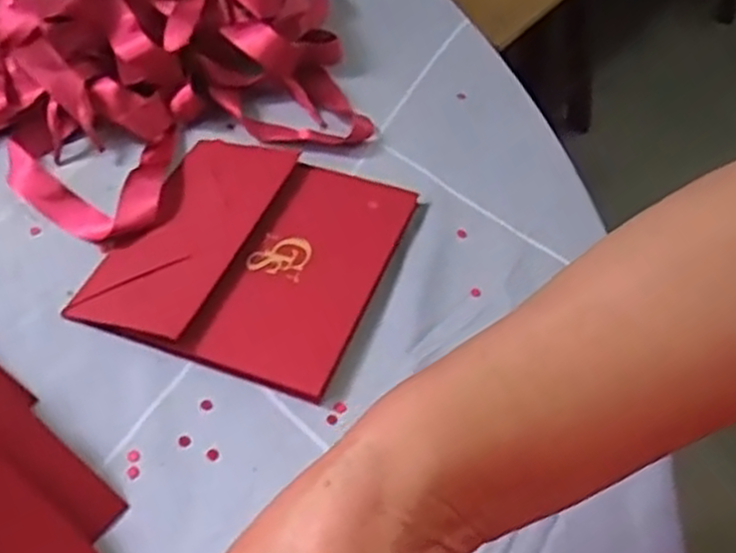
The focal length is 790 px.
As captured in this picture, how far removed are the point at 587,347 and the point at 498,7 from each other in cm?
111.6

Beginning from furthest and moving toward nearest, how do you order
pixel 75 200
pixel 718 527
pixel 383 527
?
pixel 718 527
pixel 75 200
pixel 383 527

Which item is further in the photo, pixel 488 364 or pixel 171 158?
pixel 171 158

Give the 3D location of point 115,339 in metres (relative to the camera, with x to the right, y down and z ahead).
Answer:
(-0.121, 0.030, 0.377)

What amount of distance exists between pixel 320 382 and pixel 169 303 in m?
0.08

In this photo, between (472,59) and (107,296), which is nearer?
(107,296)

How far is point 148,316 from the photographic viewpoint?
1.223 ft

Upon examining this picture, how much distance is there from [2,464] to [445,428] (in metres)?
0.18

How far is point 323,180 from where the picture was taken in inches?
17.56

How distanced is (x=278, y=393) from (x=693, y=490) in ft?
2.87

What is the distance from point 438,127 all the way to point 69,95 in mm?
219

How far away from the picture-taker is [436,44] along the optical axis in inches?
21.29

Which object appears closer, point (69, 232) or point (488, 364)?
point (488, 364)

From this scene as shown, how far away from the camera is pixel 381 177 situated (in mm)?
456

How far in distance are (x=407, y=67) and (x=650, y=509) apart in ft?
1.05

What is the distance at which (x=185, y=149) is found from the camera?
469 millimetres

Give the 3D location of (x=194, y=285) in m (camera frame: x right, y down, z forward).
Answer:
(-0.085, 0.005, 0.383)

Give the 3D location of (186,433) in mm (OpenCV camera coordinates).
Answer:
(-80, 69, 347)

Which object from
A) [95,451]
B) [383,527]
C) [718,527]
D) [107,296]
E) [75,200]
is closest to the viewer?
[383,527]

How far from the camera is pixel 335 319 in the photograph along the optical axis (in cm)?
38.0

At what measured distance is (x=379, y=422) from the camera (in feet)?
0.70

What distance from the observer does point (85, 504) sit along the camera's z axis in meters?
0.31

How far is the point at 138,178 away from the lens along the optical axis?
43.3 cm
